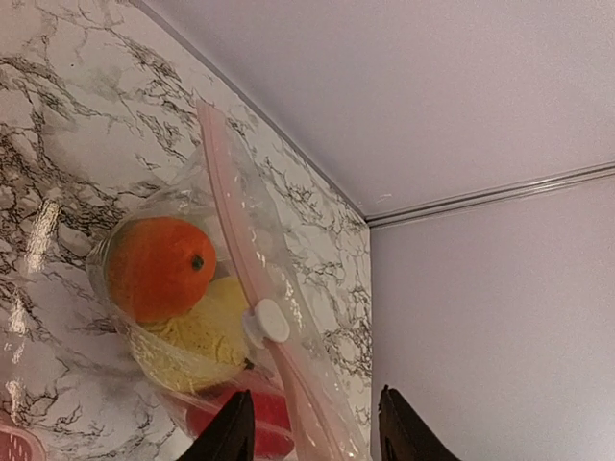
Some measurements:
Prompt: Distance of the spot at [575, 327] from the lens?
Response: 57.6 centimeters

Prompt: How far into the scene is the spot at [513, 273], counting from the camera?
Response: 71.1 centimeters

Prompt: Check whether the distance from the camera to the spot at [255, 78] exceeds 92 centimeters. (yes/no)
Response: no

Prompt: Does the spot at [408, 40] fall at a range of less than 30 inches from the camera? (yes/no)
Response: yes

